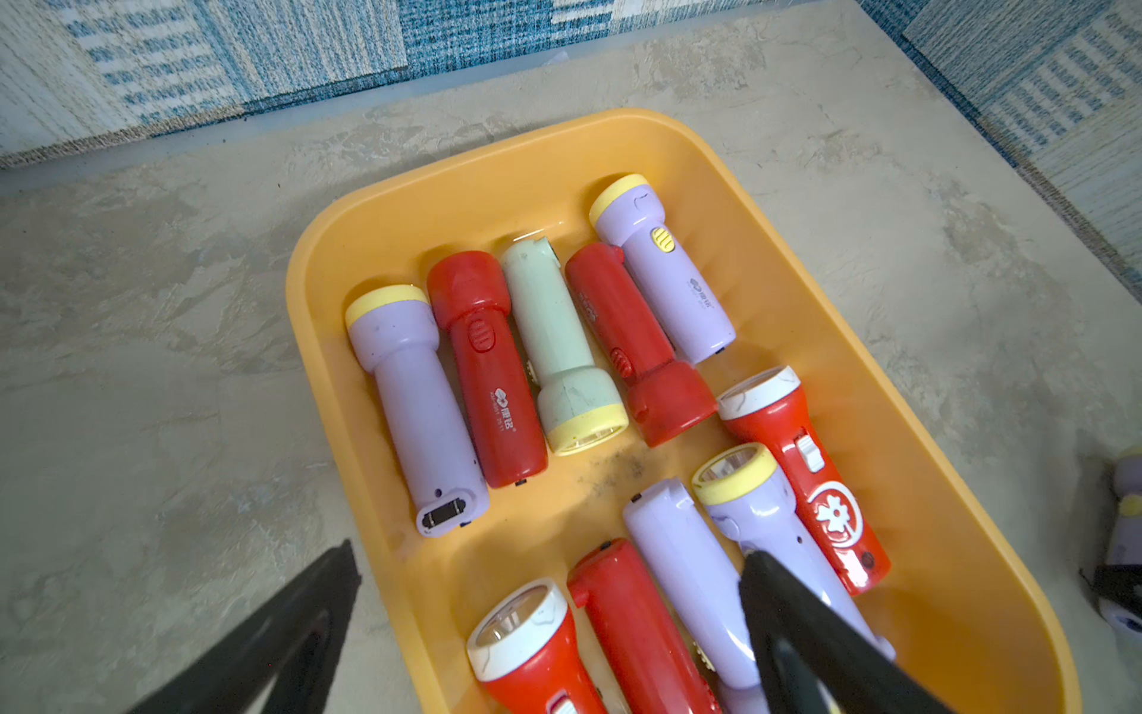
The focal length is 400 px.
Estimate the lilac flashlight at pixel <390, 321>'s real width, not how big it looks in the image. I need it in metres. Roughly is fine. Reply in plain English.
The lilac flashlight at pixel <390, 321> is roughly 0.03 metres across.
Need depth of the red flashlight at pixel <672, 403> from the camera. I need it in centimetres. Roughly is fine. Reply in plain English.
The camera is separated from the red flashlight at pixel <672, 403> by 21 centimetres.
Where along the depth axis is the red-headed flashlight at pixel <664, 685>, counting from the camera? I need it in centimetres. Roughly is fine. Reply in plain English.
Relative to the camera, the red-headed flashlight at pixel <664, 685> sits at a depth of 18 centimetres.
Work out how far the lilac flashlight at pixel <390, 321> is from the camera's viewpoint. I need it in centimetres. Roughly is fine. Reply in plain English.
The distance from the camera to the lilac flashlight at pixel <390, 321> is 21 centimetres.
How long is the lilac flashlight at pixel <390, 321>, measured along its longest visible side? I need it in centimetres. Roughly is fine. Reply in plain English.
The length of the lilac flashlight at pixel <390, 321> is about 12 centimetres.
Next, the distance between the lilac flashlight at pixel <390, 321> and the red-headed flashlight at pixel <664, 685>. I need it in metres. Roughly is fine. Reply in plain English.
The real-world distance between the lilac flashlight at pixel <390, 321> and the red-headed flashlight at pixel <664, 685> is approximately 0.21 metres.
